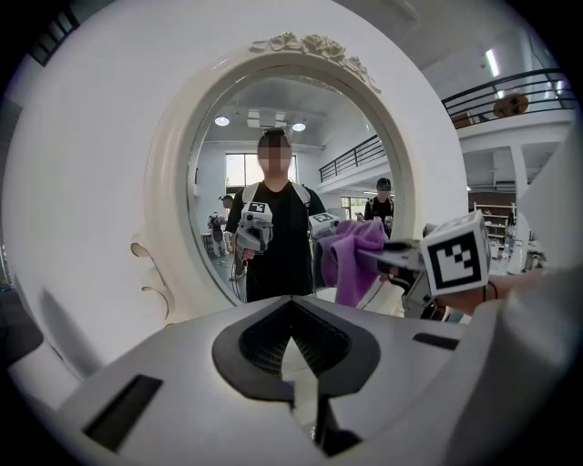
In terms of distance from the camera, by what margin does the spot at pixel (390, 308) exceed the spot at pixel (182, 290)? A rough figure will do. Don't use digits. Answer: Thirteen centimetres
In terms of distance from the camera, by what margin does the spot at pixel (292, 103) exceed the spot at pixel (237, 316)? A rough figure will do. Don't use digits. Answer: Three hundred seventy-two centimetres
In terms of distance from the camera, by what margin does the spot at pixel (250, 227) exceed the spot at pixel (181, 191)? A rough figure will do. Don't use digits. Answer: Twenty-six centimetres
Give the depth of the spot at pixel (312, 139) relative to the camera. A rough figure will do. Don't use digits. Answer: Five hundred sixty-one centimetres
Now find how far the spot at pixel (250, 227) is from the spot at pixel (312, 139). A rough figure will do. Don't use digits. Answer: Six hundred eighty centimetres
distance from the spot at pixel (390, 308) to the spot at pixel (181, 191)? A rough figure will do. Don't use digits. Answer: Forty-eight centimetres
